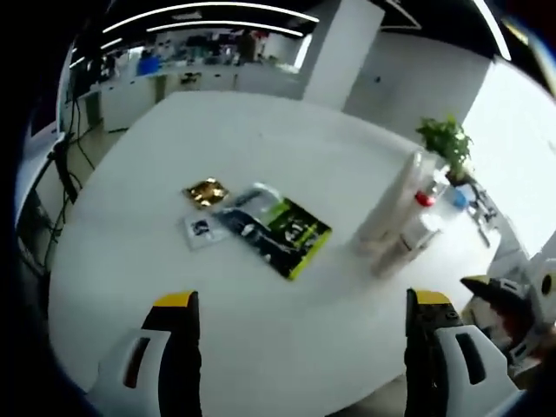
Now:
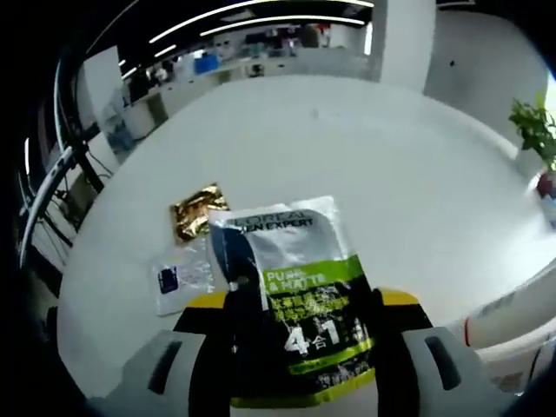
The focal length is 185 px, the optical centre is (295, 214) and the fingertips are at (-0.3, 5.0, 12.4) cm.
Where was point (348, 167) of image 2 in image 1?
[289, 170]
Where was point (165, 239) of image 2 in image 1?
[185, 208]
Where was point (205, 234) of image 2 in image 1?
[217, 203]
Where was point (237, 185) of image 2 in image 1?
[223, 178]
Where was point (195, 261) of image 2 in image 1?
[215, 217]
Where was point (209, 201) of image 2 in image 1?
[212, 187]
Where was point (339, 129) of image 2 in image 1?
[279, 145]
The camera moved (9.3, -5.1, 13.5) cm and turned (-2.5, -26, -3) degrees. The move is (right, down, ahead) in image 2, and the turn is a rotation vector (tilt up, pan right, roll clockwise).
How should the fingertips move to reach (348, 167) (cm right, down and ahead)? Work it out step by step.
Same point in image 1: (289, 170)
Lens distortion: too large to triangulate
Estimated depth ≈ 21.2 cm
Right of the camera ≈ 6.4 cm
Down from the camera ≈ -5.7 cm
Offset = (right, down, depth) − fingertips = (6.4, -5.7, 21.2) − (-0.3, 5.0, 12.4) = (6.7, -10.7, 8.8) cm
Is that point where the fingertips would close? no
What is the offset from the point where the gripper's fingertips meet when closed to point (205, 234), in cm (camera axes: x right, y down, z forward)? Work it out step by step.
Same point in image 1: (217, 203)
Lens distortion: small
Corrected for the turn = (217, 203) rotated by (2.5, 26, 3) degrees = (306, 194)
Parallax in x = 306 − 205 = 101 px
Pixels from centre = 306 − 295 = 11 px
Depth = (focal length × move right − pixels from centre × move ahead) / parallax = (185 × 9.3 − 11 × 13.5) / 101 = (1720.5 − 148.5) / 101 = 1572 / 101 = 15.6 cm
Right of the camera ≈ -8.5 cm
Down from the camera ≈ 1.9 cm
Offset = (right, down, depth) − fingertips = (-8.5, 1.9, 15.6) − (-0.3, 5.0, 12.4) = (-8.2, -3.1, 3.2) cm
Is that point where the fingertips would close? no
